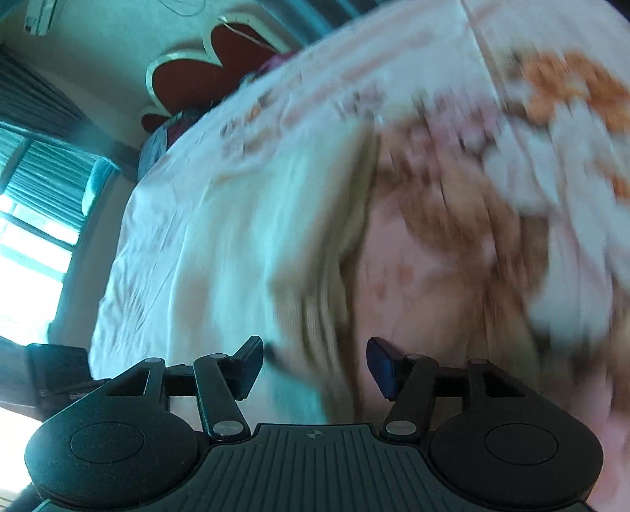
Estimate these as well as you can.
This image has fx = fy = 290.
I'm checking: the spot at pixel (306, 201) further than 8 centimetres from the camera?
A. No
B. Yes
B

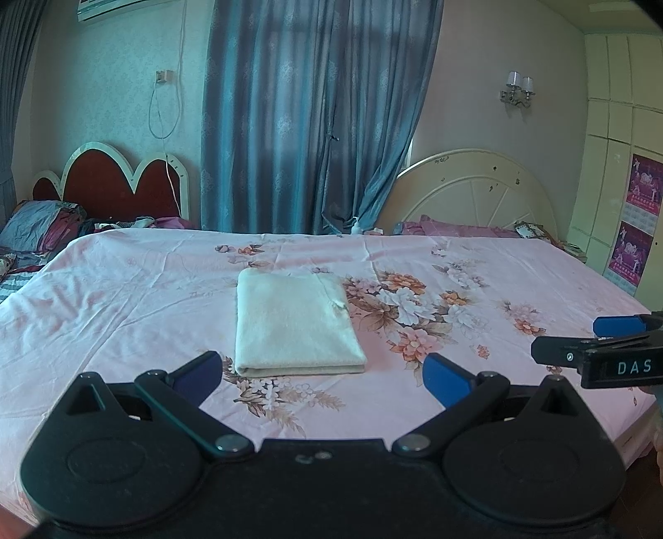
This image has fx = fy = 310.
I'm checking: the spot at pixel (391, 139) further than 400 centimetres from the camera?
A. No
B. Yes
A

